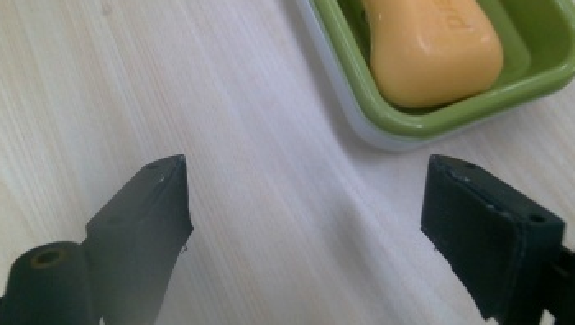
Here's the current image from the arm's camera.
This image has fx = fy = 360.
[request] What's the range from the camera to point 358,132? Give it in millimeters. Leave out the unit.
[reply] 150
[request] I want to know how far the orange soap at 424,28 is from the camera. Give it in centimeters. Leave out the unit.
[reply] 13.2
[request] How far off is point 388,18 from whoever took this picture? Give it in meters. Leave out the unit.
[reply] 0.137
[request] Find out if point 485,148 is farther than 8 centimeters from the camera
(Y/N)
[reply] Y.
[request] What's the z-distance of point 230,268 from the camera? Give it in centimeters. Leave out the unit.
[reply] 15.4
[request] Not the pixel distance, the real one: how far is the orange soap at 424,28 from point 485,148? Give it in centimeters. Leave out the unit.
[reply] 6.7
